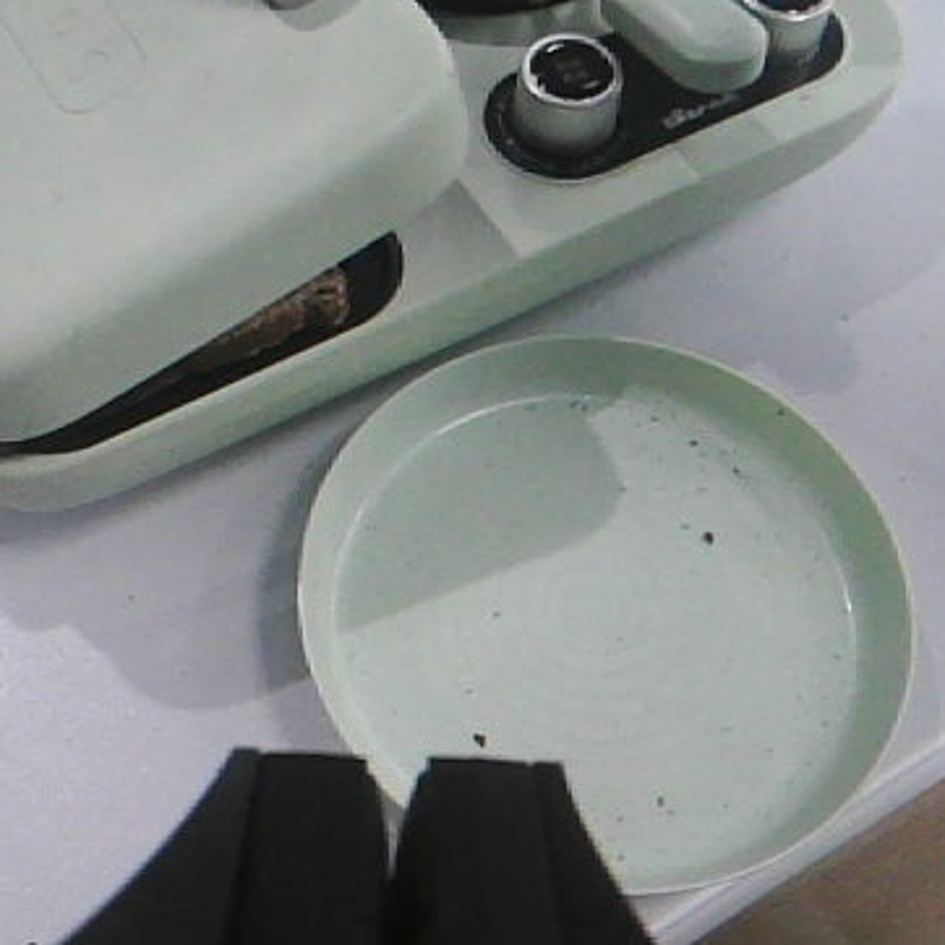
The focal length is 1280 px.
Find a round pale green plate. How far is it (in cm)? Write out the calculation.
Position in the image: (591, 557)
Endpoints: (318, 492), (896, 712)
Size in the image = sqrt((896 - 318)^2 + (712 - 492)^2) = 618 px
Real size: about 18.4 cm
Distance from the camera = focal length * real size / size in the image = 1280 * 18.4 / 618 = 38.1 cm
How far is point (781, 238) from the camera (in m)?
0.473
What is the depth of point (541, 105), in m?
0.394
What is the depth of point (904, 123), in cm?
50.0
